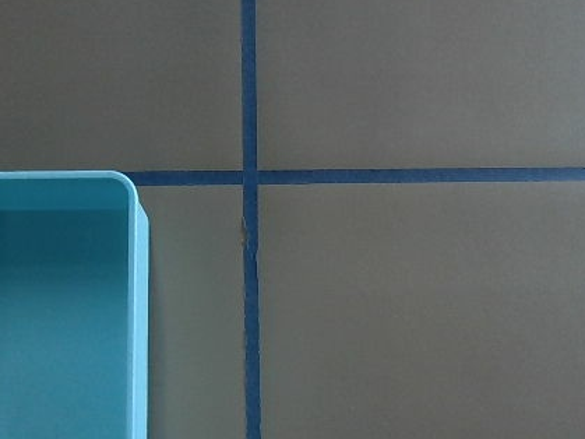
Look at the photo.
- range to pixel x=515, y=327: 461 mm
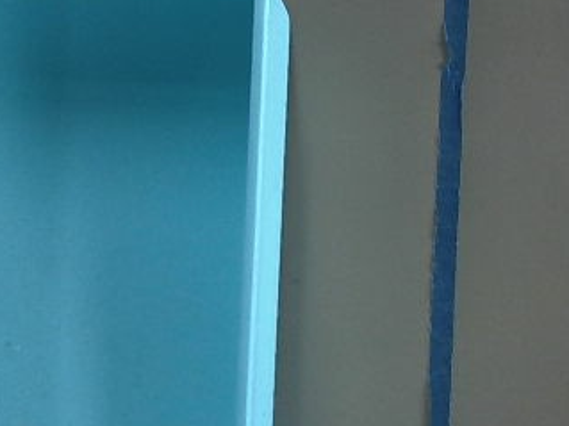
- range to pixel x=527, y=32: 330 mm
